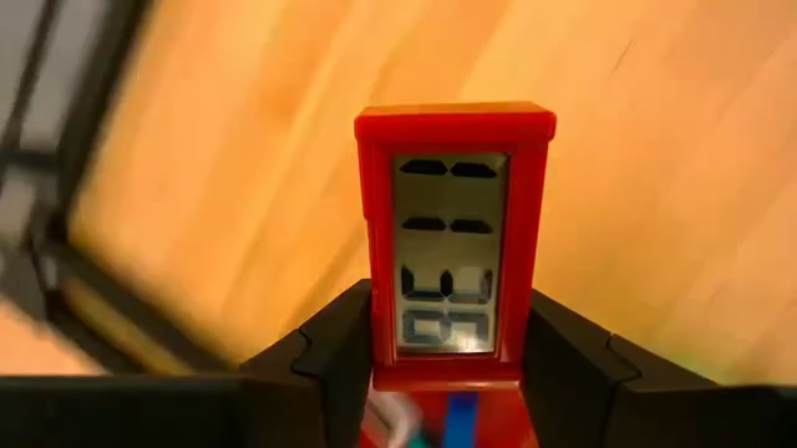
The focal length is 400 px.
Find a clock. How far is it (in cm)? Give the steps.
Location: (452, 157)
Endpoints: (370, 248), (534, 245)
Apparent span = √((534 − 370)² + (248 − 245)²) = 164 px
Real span ≈ 3.4 cm
Distance from the camera = focal length × real span / apparent span = 400 × 3.4 / 164 = 8.3 cm
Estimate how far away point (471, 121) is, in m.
0.07
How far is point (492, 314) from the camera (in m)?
0.09
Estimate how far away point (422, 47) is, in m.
0.27
